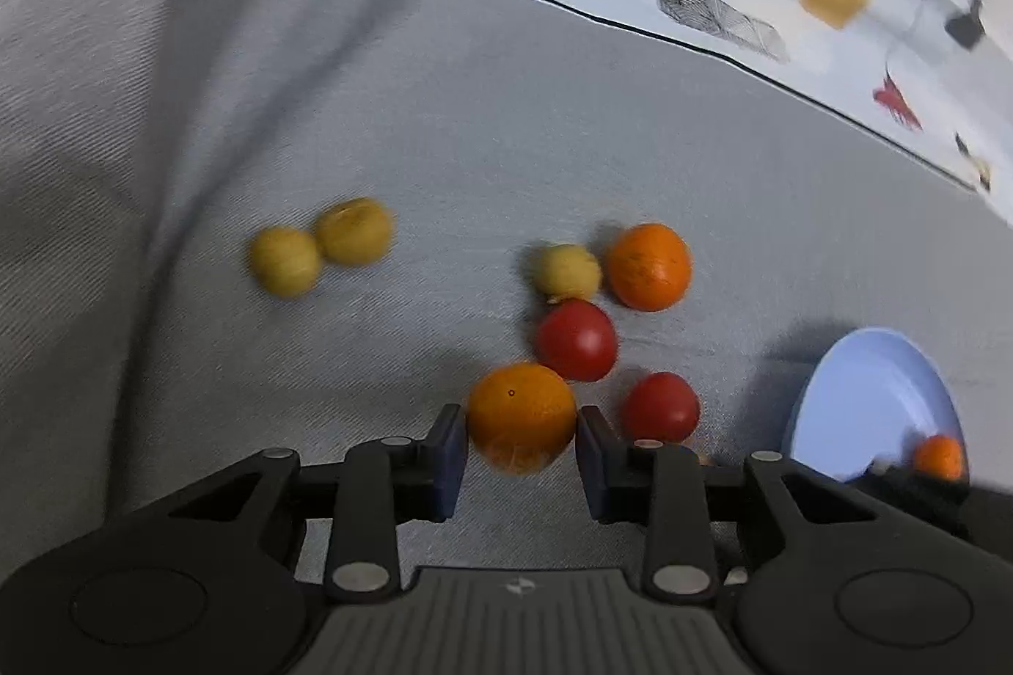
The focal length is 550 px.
[request] is the small round speckled tan-yellow fruit located at column 353, row 235 down or up from the blue plate located at column 875, row 397 in the frame
[reply] up
[request] To sit in the horizontal centre of the image, should the blue plate located at column 875, row 397 move right or left?
[reply] left
[request] Hey, can you tell me if the small round speckled tan-yellow fruit located at column 353, row 235 is narrower than 1.8cm? Return a boolean.
[reply] false
[request] what's the camera-frame offset from the blue plate located at column 875, row 397 to the red tomato located at column 577, row 337 (left/right, up/down, forward/back)?
[reply] 19.4cm to the left, 4.7cm up, 7.0cm back
[request] The gripper's maximum opening is 5cm. Is the yellow fruit located at column 565, row 271 narrow enough to go between the fingers? Return a boolean.
[reply] true
[request] Toward the yellow fruit located at column 565, row 271, does the blue plate located at column 875, row 397 need to move up or down in the image?
[reply] up
[request] In this image, would the yellow fruit located at column 565, row 271 be right or left of the blue plate located at column 875, row 397?
[reply] left
[request] I need the small round speckled tan-yellow fruit located at column 353, row 235 at the red tomato located at column 577, row 337. Do I move it left or right in the picture?
[reply] right
